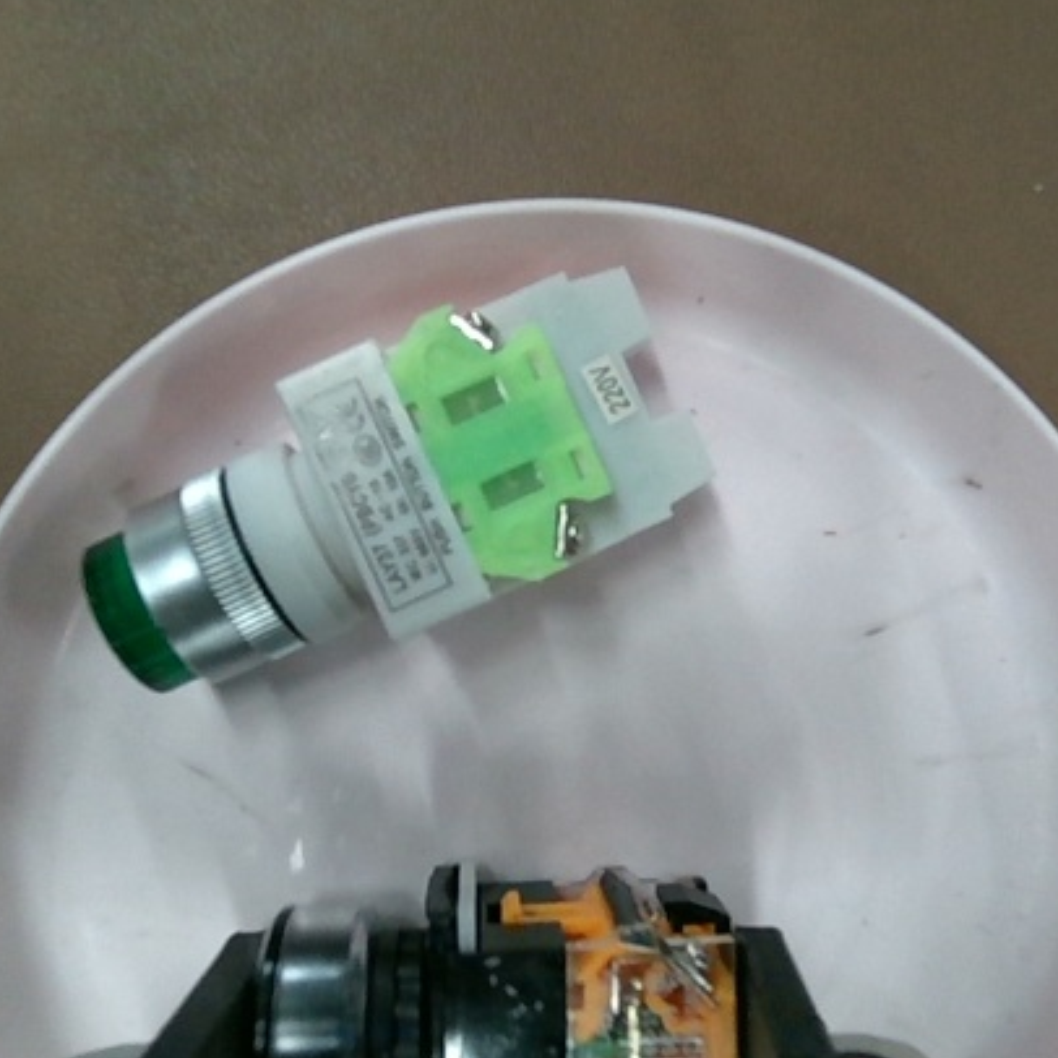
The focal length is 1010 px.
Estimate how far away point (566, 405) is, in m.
0.129
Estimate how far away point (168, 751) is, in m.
0.154
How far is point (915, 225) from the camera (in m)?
0.158
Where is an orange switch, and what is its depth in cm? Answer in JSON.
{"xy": [566, 1022], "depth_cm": 12.8}
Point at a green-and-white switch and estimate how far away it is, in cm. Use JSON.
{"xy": [397, 501], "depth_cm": 12.8}
